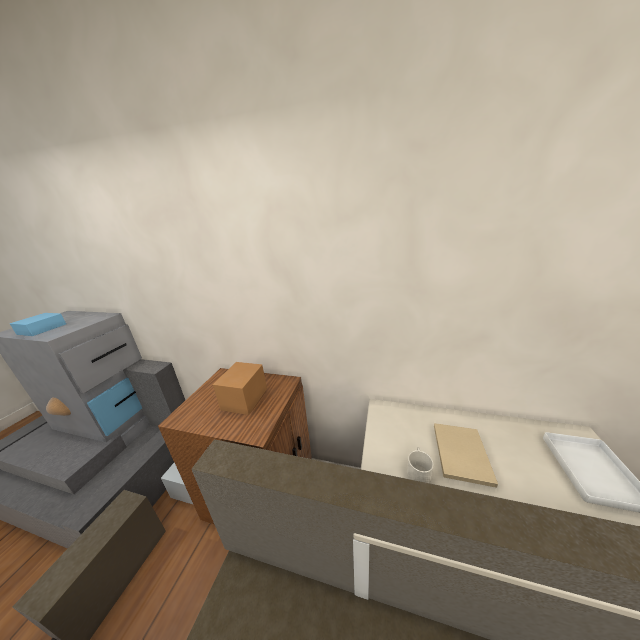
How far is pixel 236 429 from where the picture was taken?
1231mm

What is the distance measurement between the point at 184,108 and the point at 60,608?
2.303 m

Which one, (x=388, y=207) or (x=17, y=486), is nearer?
(x=388, y=207)

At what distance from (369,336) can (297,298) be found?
17.87 inches

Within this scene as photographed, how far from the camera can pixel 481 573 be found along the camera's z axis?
78.6cm

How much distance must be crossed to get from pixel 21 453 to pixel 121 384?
2.547 feet

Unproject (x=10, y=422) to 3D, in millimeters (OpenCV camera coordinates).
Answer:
(-3270, 1083, 2571)

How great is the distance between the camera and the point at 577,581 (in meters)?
0.695

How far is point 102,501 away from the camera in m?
1.442

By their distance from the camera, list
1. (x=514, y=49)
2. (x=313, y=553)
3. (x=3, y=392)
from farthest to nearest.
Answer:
1. (x=3, y=392)
2. (x=313, y=553)
3. (x=514, y=49)

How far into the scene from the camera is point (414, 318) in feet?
4.067

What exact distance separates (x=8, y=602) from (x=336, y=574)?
184.2 centimetres

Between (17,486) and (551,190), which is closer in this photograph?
(551,190)

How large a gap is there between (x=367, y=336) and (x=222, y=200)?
3.435 feet

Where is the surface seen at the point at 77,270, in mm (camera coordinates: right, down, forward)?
(-1734, -354, 1740)

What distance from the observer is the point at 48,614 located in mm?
1030

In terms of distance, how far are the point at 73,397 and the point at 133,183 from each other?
4.654ft

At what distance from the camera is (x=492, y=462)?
109.5cm

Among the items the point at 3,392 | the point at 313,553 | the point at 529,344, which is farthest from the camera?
the point at 3,392

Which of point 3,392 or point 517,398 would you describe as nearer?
point 517,398

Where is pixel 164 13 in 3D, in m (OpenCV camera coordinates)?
(-0.639, -1.259, 1.000)

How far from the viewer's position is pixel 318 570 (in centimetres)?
108.5

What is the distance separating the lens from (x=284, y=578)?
114.5 centimetres
